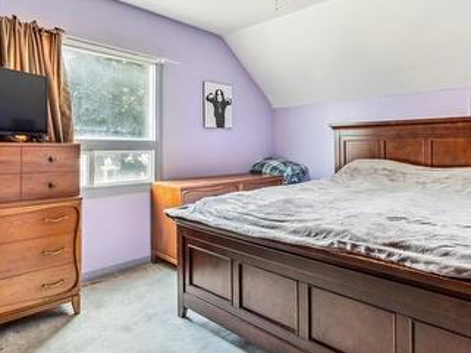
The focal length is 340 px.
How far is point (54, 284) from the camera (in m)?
2.406
